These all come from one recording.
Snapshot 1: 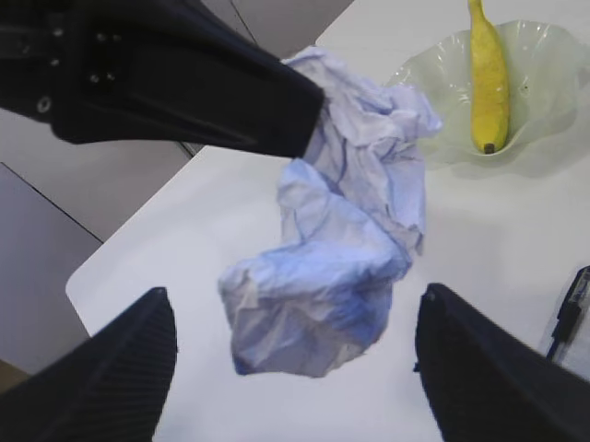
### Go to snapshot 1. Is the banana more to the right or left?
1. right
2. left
1.

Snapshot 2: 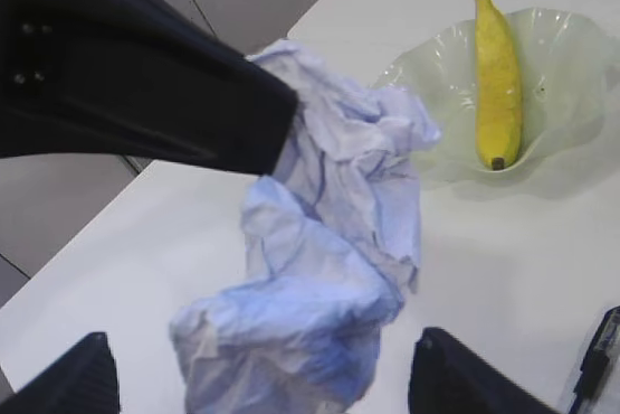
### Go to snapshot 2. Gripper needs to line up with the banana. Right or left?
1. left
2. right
2.

